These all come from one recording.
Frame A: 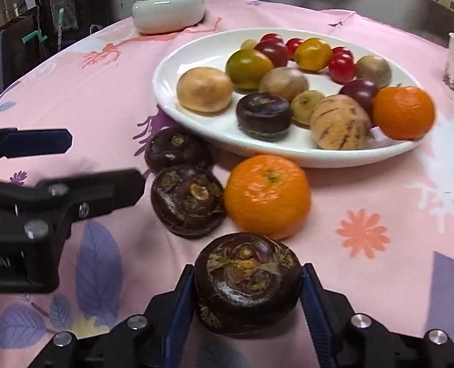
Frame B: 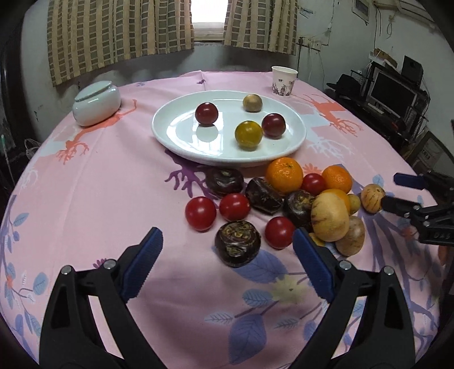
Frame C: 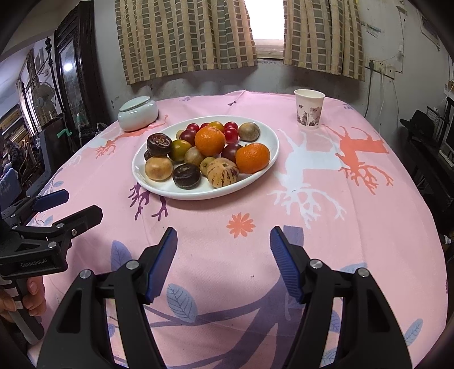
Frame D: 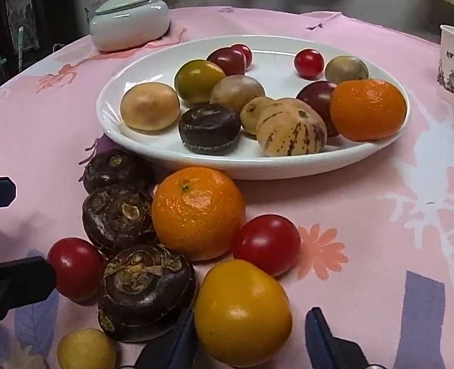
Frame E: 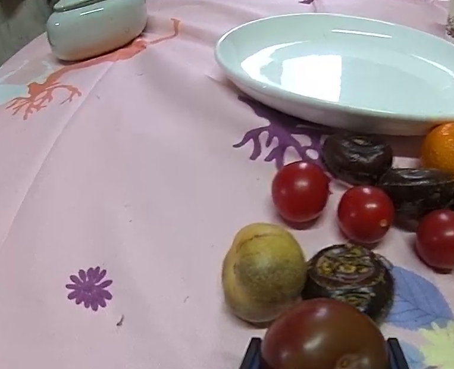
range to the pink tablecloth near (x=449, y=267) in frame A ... 116 millimeters
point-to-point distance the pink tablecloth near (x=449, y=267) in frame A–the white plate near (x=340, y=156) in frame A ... 101 millimeters
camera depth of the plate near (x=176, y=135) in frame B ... 265 millimeters
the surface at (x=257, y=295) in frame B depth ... 125 millimeters
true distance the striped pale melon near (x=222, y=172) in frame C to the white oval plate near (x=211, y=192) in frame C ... 32 millimeters
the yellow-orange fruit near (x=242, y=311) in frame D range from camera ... 95 millimeters
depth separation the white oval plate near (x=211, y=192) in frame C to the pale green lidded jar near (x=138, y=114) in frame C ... 246 millimeters
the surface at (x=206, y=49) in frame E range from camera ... 394 millimeters
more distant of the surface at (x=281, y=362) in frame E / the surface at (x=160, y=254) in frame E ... the surface at (x=160, y=254) in frame E
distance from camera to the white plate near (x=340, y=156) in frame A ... 136 millimeters
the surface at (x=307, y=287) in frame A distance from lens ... 95 millimeters
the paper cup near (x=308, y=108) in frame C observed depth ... 320 millimeters
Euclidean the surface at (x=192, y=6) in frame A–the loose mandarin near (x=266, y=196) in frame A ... 430 millimeters
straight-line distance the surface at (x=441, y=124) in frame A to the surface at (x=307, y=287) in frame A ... 244 millimeters
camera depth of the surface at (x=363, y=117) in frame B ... 853 millimeters
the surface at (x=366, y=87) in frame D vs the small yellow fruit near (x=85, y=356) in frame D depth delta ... 55 millimeters
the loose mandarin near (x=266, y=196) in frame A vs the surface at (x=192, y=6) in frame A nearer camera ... the loose mandarin near (x=266, y=196) in frame A
